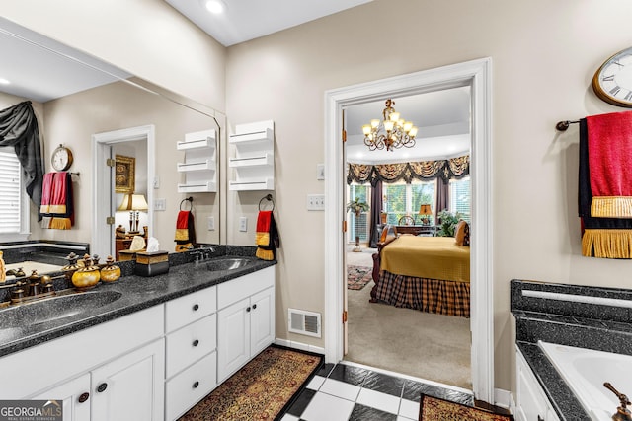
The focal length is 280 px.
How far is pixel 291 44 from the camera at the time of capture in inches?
93.2

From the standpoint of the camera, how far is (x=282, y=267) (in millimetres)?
2426

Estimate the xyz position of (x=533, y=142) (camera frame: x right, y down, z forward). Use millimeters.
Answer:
(1281, -401, 1676)

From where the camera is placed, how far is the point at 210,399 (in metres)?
1.75

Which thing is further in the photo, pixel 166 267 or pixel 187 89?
pixel 187 89

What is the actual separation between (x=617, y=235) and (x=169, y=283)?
244 cm

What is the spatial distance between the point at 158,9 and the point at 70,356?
2.22m

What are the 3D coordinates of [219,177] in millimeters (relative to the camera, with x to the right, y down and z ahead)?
(-879, -298, 2602)

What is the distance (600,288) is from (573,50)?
1330 mm

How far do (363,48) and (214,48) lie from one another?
1.36 meters

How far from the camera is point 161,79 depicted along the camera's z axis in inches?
82.4

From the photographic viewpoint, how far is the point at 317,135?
226 cm

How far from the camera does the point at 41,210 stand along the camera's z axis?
1.51 metres

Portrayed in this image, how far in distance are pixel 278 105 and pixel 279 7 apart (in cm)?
69

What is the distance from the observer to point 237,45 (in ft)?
8.55

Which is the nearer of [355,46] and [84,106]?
[84,106]

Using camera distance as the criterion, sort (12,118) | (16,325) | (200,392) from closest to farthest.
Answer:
1. (16,325)
2. (12,118)
3. (200,392)

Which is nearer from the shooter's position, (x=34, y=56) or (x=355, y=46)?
(x=34, y=56)

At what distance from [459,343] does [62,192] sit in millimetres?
3138

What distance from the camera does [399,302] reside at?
3.50 meters

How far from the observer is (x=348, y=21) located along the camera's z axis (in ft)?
7.10

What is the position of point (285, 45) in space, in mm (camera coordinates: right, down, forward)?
(-252, -1383, 2389)

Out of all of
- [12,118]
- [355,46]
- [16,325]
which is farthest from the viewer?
[355,46]
